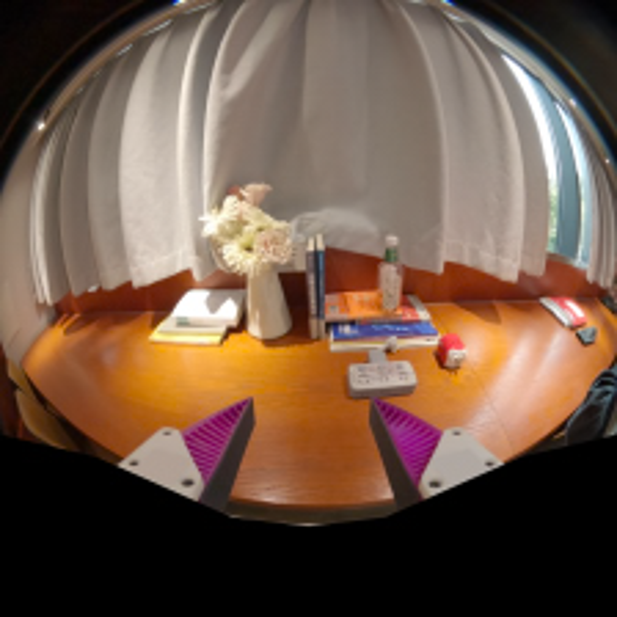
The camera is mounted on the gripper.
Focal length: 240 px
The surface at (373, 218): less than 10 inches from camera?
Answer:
Nope.
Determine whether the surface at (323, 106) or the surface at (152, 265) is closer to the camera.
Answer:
The surface at (323, 106).
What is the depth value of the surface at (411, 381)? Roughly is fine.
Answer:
17 inches.
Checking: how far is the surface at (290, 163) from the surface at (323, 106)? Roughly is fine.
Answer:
8 inches.
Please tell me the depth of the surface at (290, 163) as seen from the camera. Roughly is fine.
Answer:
23 inches.
